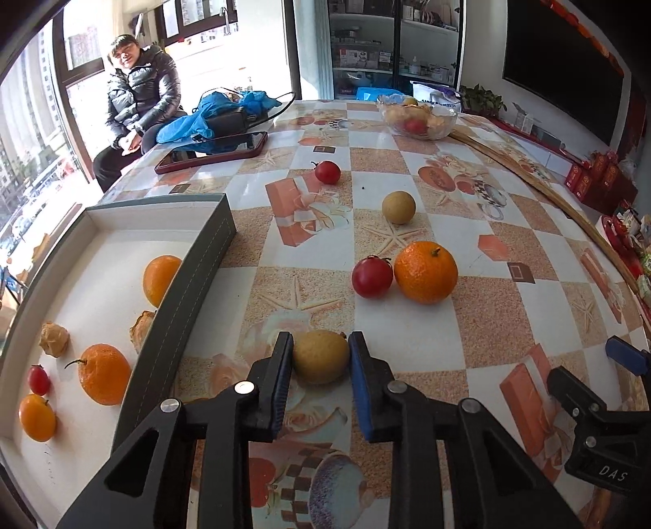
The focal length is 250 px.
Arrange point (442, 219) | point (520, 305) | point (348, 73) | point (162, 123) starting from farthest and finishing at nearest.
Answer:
point (348, 73) → point (162, 123) → point (442, 219) → point (520, 305)

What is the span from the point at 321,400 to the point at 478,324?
0.103 m

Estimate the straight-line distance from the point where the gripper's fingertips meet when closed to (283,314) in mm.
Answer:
27

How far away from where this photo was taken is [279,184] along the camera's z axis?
0.740 ft

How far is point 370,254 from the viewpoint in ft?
0.549

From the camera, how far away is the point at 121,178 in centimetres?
28.3

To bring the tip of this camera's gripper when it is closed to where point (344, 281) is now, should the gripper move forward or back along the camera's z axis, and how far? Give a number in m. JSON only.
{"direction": "forward", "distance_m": 0.023}

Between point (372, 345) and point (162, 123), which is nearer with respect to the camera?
point (372, 345)

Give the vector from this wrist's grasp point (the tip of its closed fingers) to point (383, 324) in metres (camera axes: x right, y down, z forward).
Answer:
(0.036, -0.009, 0.004)

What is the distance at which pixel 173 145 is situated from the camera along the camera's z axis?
34.4 centimetres

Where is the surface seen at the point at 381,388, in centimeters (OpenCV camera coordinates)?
(2.1, 3.8, 7.8)

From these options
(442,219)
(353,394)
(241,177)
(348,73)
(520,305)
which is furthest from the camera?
(348,73)

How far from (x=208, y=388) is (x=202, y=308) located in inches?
2.05

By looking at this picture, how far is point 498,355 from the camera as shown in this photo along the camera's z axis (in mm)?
116

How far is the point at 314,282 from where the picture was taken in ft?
0.504

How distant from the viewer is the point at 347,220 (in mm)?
190

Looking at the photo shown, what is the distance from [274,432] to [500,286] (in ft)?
0.557

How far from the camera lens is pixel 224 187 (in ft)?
0.760

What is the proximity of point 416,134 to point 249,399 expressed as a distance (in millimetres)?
363

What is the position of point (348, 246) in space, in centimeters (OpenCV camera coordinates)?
(2.0, -2.1, 17.2)

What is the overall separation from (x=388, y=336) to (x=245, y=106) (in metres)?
0.431

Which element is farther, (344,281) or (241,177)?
(241,177)

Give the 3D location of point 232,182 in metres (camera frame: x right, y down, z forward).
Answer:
(-0.091, -0.099, 0.237)

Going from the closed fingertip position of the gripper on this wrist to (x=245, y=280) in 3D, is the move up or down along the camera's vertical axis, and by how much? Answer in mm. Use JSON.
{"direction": "up", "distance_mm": 33}

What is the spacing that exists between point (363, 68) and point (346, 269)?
1.823 m

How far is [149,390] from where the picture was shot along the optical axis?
93 mm

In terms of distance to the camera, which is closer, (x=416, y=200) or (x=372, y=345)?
(x=372, y=345)
